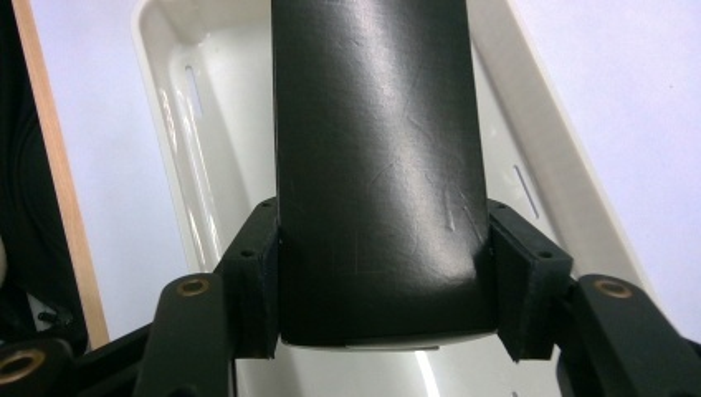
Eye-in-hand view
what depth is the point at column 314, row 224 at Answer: Approx. 84 millimetres.
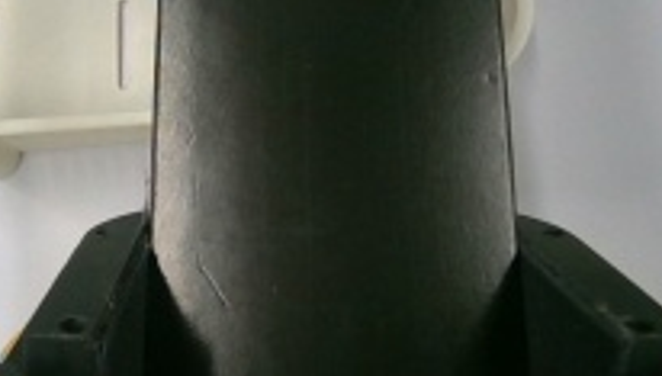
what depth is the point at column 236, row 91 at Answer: Approx. 94 millimetres.
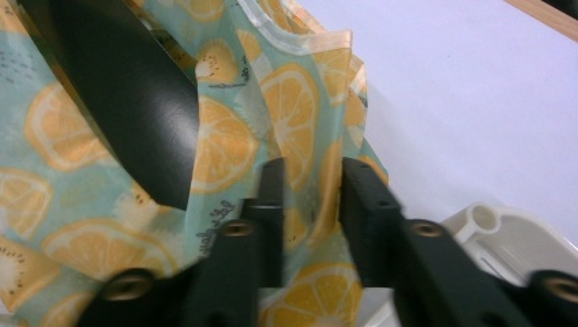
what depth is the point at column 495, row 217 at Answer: Approx. 142 millimetres.
